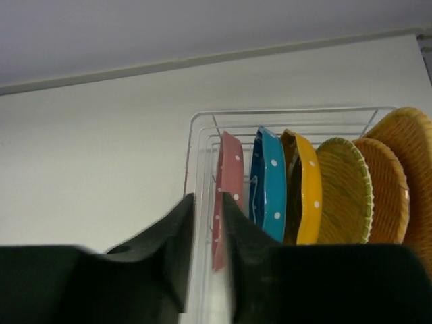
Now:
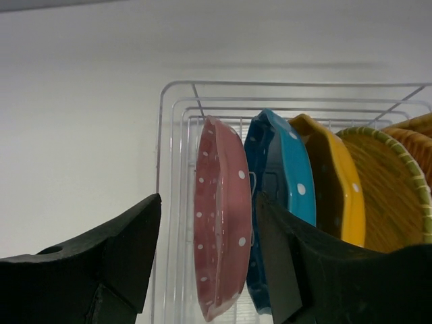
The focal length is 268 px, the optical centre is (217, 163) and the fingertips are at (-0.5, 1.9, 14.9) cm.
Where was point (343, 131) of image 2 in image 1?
[322, 143]
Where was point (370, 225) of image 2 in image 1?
[339, 203]
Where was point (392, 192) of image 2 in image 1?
[353, 179]
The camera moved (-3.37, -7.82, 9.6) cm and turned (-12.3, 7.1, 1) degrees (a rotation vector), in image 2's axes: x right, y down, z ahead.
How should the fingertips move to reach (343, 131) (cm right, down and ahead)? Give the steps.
Match in image 1: (322, 143)
Lens distortion: small
Without the rotation = (322, 143) rotated by (12.3, -7.1, -1) degrees = (288, 84)
Disparity in x = 288 - 343 = -55 px
Pixels from centre = 288 - 217 = 71 px
Depth = (focal length · move right - pixels from centre · move ahead) / disparity = (268 · (-3.37) - 71 · 9.6) / (-55) = (-903.16 - 681.6) / (-55) = -1584.76 / (-55) = 28.8 cm
Right of the camera ≈ 13.7 cm
Down from the camera ≈ -3.5 cm
Offset = (right, down, depth) - fingertips = (13.7, -3.5, 28.8) - (-0.5, 1.9, 14.9) = (14.2, -5.4, 13.9) cm
Between the fingers? no
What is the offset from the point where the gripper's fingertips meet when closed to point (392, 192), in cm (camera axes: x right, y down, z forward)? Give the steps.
Match in image 1: (353, 179)
Lens distortion: small
Without the rotation = (353, 179) rotated by (12.3, -7.1, -1) degrees = (314, 120)
Disparity in x = 314 - 392 = -78 px
Pixels from centre = 314 - 217 = 97 px
Depth = (focal length · move right - pixels from centre · move ahead) / disparity = (268 · (-3.37) - 97 · 9.6) / (-78) = (-903.16 - 931.2) / (-78) = -1834.36 / (-78) = 23.5 cm
Right of the camera ≈ 15.6 cm
Down from the camera ≈ 2.5 cm
Offset = (right, down, depth) - fingertips = (15.6, 2.5, 23.5) - (-0.5, 1.9, 14.9) = (16.1, 0.6, 8.6) cm
Between the fingers? no
